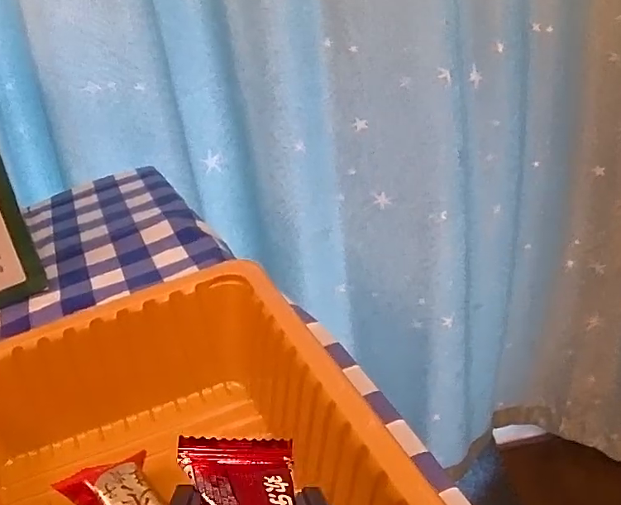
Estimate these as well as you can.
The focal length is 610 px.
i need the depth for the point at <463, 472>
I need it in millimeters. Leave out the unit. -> 1168
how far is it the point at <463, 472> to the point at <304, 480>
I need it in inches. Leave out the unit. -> 39.0
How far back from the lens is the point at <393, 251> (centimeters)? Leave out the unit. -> 89.5
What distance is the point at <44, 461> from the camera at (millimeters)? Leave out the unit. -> 321
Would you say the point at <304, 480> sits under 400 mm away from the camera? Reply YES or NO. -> YES
